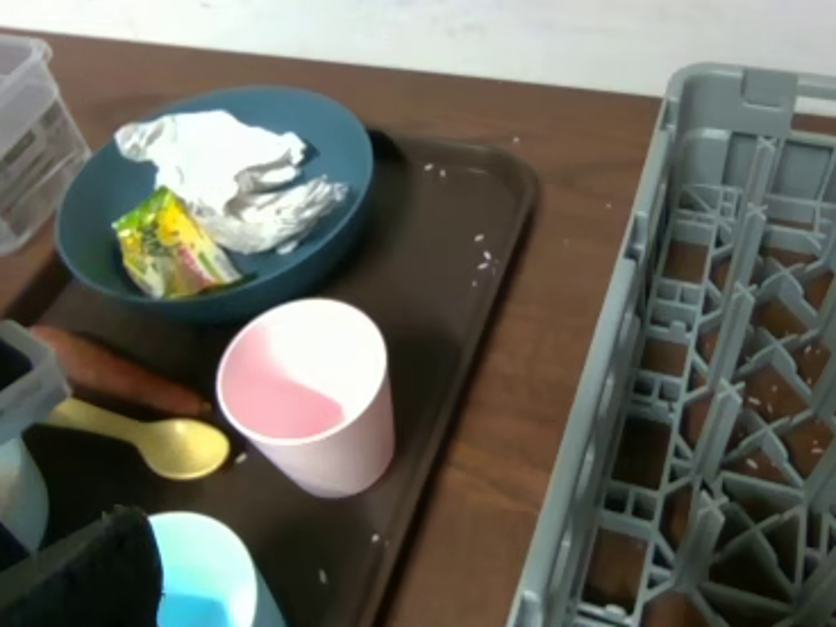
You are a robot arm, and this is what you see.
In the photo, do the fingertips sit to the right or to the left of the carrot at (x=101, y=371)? right
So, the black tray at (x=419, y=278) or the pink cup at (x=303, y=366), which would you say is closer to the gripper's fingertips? pink cup
